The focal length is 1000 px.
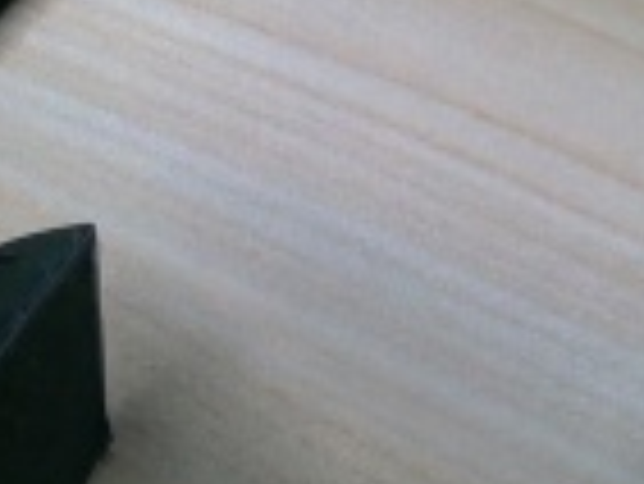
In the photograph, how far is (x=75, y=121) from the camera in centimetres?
12.7

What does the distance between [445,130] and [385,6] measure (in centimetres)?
2.2

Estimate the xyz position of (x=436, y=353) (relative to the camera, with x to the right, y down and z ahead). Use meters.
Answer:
(0.013, 0.012, 0.111)

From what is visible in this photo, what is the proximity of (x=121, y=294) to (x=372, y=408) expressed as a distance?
0.03 m

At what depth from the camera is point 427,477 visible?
10.5cm

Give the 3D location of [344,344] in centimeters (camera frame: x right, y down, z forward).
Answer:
(0.3, 1.1, 11.2)

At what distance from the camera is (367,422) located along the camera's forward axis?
0.11 meters

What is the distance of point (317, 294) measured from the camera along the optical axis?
11.5 centimetres

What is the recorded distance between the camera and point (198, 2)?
136 millimetres

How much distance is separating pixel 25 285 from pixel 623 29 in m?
0.09

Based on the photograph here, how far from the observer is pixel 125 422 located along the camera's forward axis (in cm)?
10.9

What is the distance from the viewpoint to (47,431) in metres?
0.08

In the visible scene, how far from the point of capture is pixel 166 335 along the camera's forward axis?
0.11m

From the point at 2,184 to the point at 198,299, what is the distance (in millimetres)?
30

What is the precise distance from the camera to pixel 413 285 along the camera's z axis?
11.5 centimetres

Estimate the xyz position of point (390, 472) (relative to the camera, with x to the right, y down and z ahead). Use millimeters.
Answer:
(7, 24, 105)

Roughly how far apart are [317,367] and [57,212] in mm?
37
